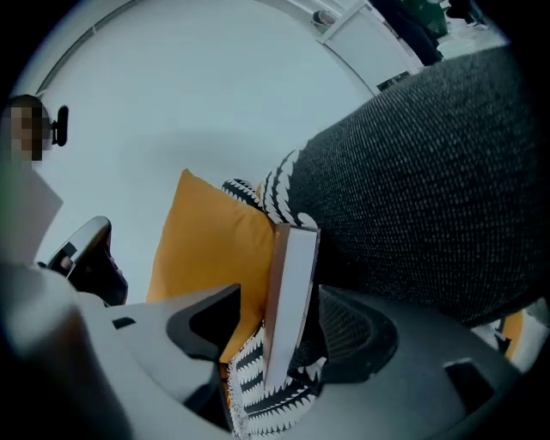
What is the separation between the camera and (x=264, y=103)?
52.4cm

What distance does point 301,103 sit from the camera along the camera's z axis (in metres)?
0.576
